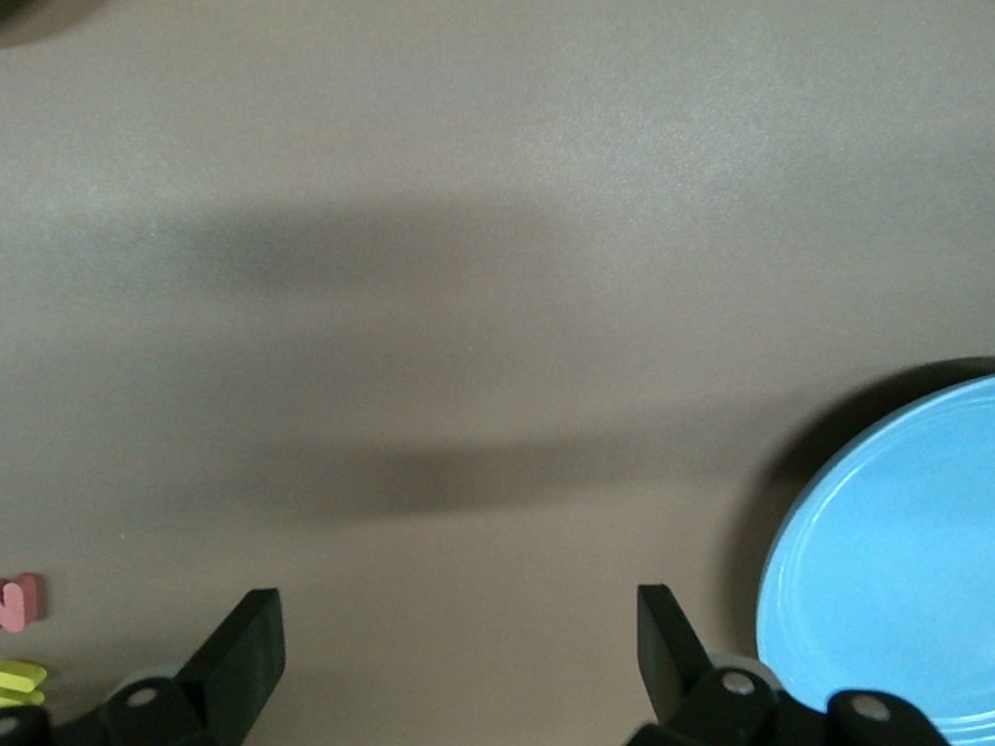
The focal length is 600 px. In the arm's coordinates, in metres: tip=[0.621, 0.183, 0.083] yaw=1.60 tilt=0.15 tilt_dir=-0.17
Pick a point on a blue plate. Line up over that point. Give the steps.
Blue plate: pixel (879, 575)
Where the gripper would land: (479, 464)
Error right in the picture ≈ 0.172 m
Error up in the picture ≈ -0.051 m
Picture right, in the arm's axes = (cos(yaw), sin(yaw)) = (cos(1.60), sin(1.60)) = (-0.029, 1.000)
Picture up, in the arm's axes = (-sin(yaw), cos(yaw)) = (-1.000, -0.029)
Move = error right × picture right + error up × picture up = 0.172 × (-0.029, 1.000) + (-0.051) × (-1.000, -0.029) = (0.046, 0.173) m
Goal = tip + move = (0.621, 0.183) + (0.046, 0.173) = (0.667, 0.356) m
Distance to move = √(0.046² + 0.173²) = 0.179 m
Already lined up (within 0.02 m)? 0.179 ≥ 0.02, so no
